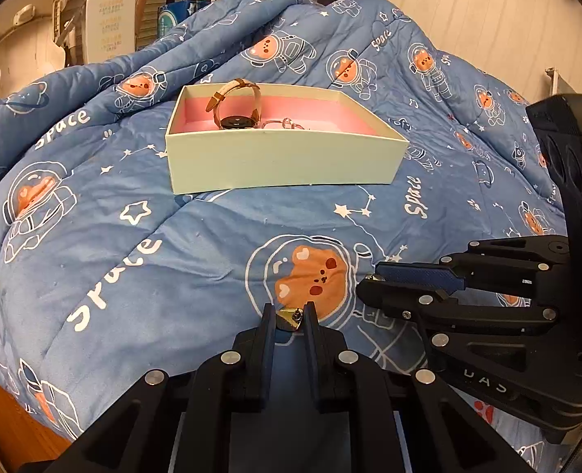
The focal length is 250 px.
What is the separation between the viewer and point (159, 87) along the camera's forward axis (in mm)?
254

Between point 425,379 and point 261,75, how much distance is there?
15.82 inches

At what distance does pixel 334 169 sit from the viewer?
0.20m

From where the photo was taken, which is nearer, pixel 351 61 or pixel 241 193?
pixel 241 193

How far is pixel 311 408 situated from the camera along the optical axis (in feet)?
0.28

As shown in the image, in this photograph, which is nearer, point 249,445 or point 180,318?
point 249,445

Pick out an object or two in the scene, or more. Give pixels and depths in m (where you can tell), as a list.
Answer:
- small gold charm (288, 322): 0.115 m
- blue quilt (148, 256): 0.126 m
- pale green box (283, 166): 0.180 m
- white carton (111, 23)
- watch (236, 113): 0.271 m

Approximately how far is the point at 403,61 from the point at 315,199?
0.42 meters

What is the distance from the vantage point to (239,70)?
1.011 feet

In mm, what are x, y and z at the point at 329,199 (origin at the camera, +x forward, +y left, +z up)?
(191, -29, 28)

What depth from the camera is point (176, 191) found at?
0.17 m

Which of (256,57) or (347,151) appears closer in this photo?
(347,151)

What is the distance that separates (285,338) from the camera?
0.11 m

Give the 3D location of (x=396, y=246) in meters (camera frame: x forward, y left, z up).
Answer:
(0.168, -0.075, -0.007)

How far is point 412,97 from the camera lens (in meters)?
0.41

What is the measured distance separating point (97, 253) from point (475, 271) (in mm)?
219

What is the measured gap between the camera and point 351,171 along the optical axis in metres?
0.20

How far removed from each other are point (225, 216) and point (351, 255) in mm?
85
